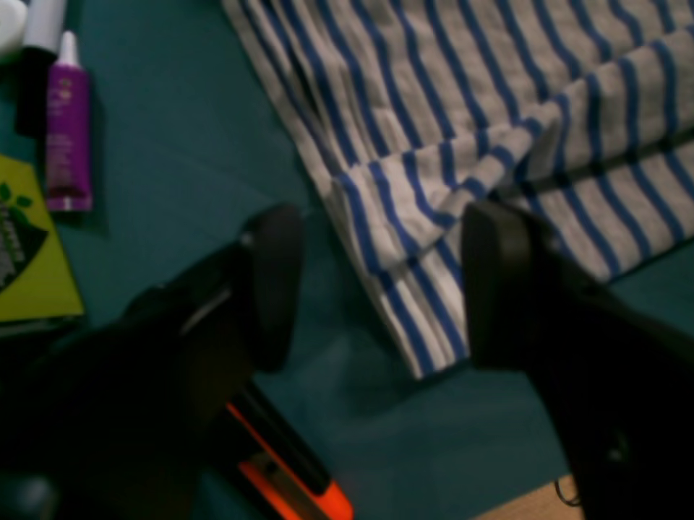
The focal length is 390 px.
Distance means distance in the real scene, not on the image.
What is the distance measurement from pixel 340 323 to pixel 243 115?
0.378 feet

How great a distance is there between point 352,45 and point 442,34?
4.6cm

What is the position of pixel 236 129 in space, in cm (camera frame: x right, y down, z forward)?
(-5.4, -6.5, 20.6)

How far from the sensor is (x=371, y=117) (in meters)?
0.195

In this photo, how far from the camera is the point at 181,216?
0.685 ft

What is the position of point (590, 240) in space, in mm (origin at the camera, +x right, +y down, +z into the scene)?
(122, -10, 184)

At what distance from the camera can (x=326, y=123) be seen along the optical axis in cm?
19.7

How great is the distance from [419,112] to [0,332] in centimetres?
20.6

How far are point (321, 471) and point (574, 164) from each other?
0.199 metres

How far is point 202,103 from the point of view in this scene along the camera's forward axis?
20.8 cm

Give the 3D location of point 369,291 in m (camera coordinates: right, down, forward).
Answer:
(0.012, 0.016, 0.196)

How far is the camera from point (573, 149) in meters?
0.184

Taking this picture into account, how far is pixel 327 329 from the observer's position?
0.653ft

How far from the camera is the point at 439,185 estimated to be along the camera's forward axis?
0.628ft

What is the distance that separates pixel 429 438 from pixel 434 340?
5.0 centimetres

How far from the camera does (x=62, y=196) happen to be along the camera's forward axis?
0.682ft

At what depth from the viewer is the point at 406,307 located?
191 millimetres

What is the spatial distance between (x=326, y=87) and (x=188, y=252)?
0.351 feet
